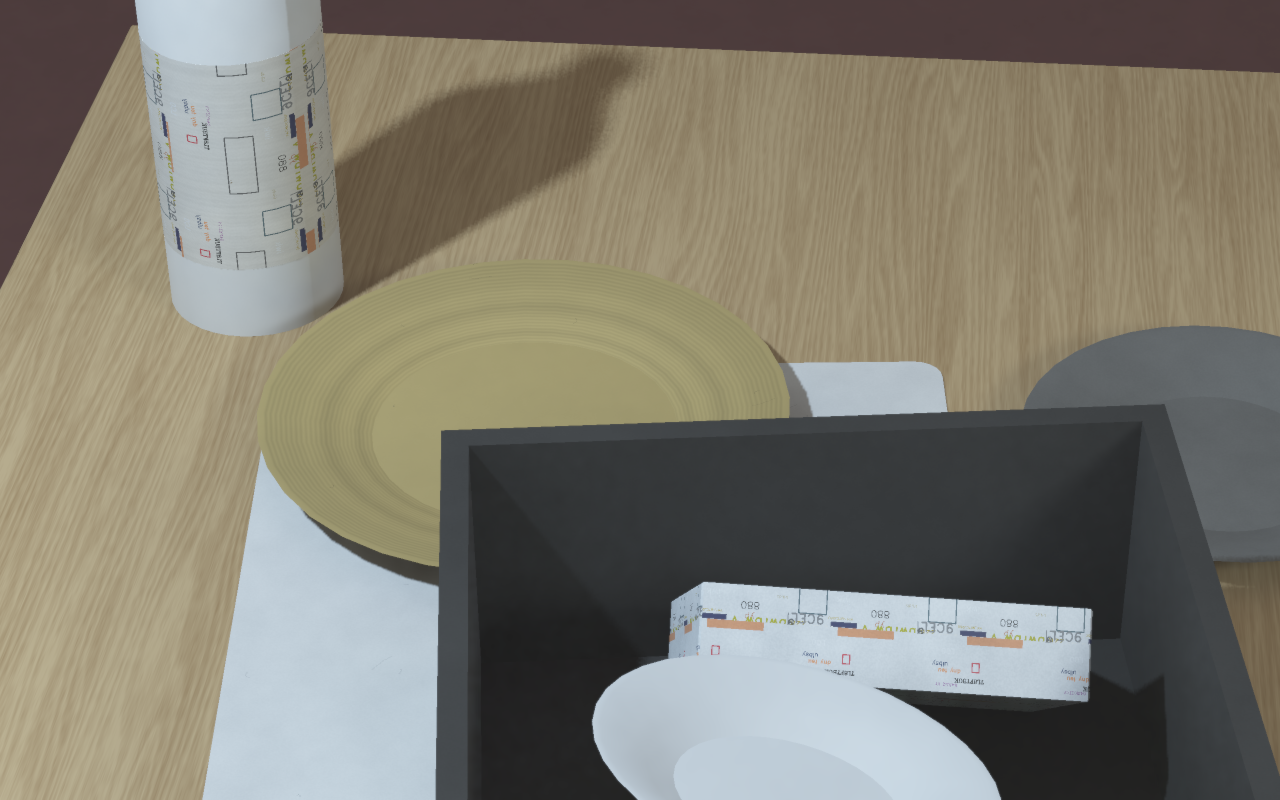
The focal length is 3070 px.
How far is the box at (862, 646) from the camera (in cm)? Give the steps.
True size ≈ 17.1 cm
Endpoints: (670, 633), (1090, 662)
Size in the image = √((1090 - 670)² + (662 - 633)²) = 421 px
Distance = focal length · true size / size in the image = 3070 · 17.1 / 421 = 124.7 cm
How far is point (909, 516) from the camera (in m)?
1.289
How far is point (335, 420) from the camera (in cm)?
146.1
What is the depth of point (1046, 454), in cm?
127.3
